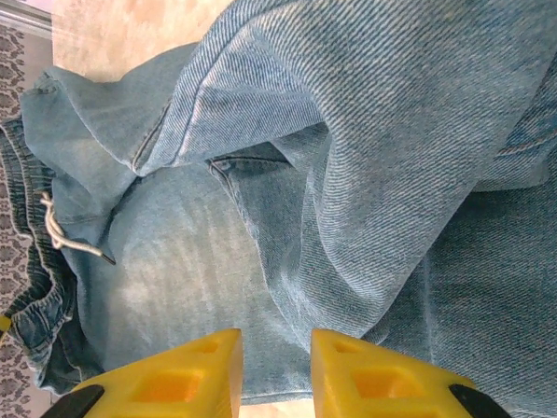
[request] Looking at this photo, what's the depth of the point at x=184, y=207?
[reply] 359 millimeters.
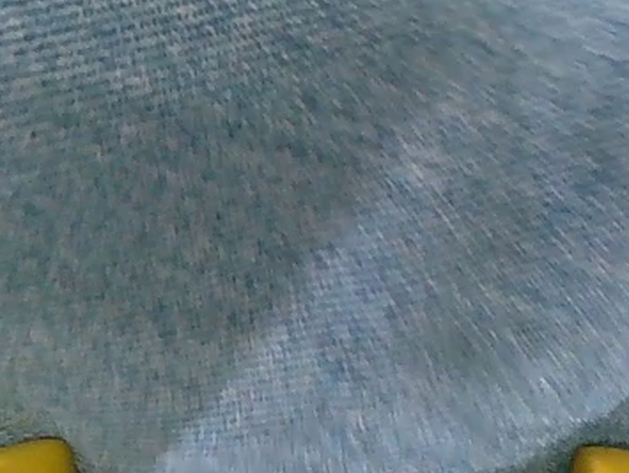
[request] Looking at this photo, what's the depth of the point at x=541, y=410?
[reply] 88 millimeters.
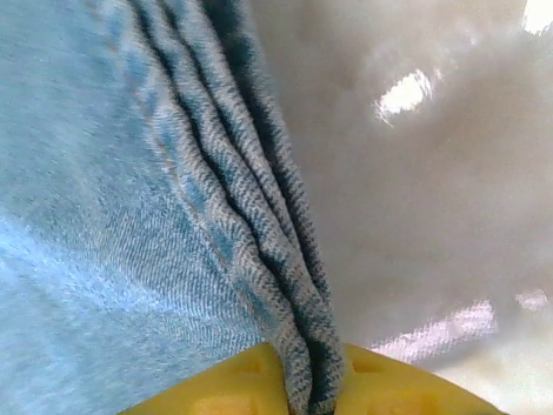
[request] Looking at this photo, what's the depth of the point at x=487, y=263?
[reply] 126 millimeters.
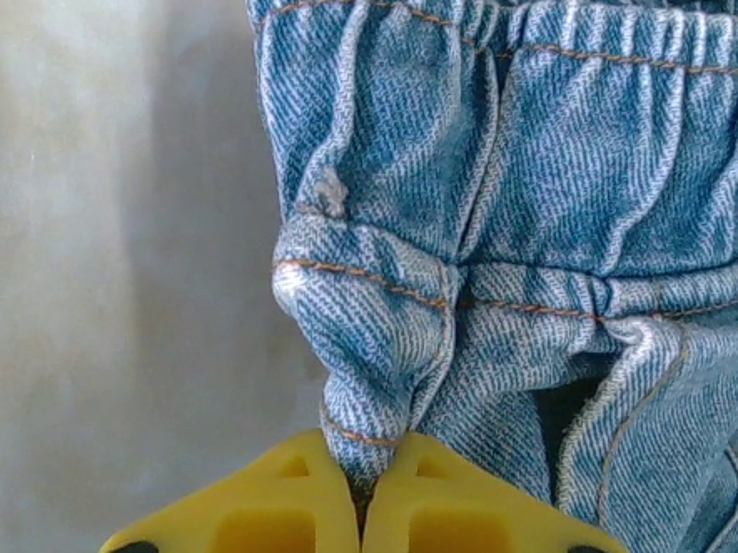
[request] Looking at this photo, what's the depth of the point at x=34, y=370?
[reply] 120 millimeters.
